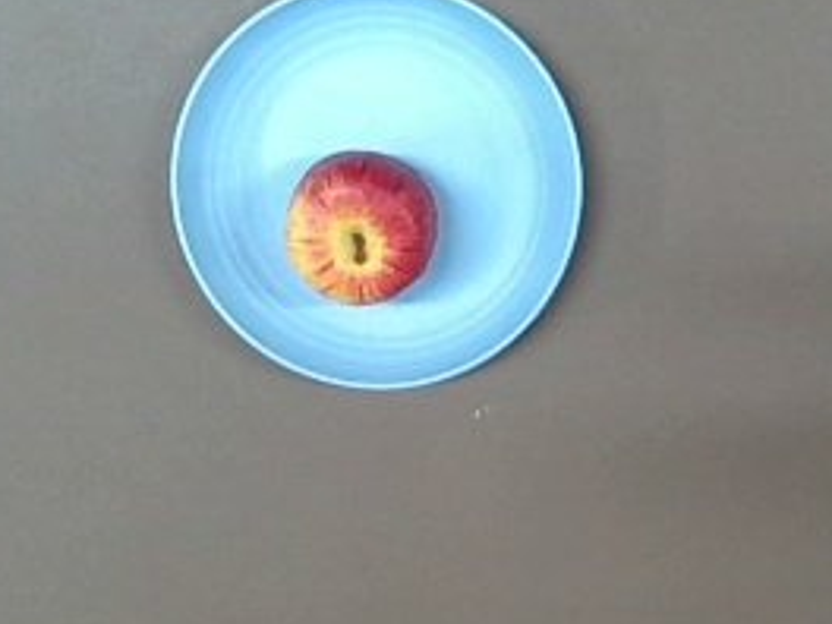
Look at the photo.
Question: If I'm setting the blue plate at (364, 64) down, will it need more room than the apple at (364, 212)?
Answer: Yes

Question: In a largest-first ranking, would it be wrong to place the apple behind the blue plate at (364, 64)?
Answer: No

